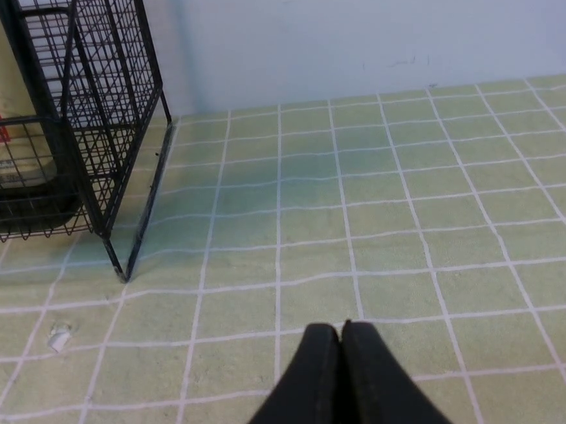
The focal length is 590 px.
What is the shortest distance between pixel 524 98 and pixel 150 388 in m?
0.42

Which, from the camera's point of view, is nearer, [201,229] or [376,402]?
[376,402]

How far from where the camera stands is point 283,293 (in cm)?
35.7

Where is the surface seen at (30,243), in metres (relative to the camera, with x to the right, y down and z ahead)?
(-0.181, 0.023, 0.437)

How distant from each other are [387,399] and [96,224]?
31.0cm

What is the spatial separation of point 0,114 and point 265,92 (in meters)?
0.28

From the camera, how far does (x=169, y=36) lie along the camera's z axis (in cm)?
54.7

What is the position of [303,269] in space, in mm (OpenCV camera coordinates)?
(13, 37, 373)

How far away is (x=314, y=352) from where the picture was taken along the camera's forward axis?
0.10 m

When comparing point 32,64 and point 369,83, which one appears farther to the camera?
point 369,83

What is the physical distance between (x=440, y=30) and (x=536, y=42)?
0.10 meters

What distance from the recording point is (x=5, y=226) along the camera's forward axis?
412mm

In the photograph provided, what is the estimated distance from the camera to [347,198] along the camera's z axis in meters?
0.43

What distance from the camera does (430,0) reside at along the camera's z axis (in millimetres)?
532

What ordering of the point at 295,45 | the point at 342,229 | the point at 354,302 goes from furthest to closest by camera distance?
the point at 295,45 → the point at 342,229 → the point at 354,302

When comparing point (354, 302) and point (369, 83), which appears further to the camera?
point (369, 83)

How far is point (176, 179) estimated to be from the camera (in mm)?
489

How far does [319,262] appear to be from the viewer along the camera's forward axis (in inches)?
14.85

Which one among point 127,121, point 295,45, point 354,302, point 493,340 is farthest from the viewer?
point 295,45

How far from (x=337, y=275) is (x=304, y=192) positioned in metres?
0.10

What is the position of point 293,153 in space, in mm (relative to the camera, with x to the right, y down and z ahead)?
(9, -50, 501)

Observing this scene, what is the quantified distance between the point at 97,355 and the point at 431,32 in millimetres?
409

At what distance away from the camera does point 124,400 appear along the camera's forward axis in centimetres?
30.7
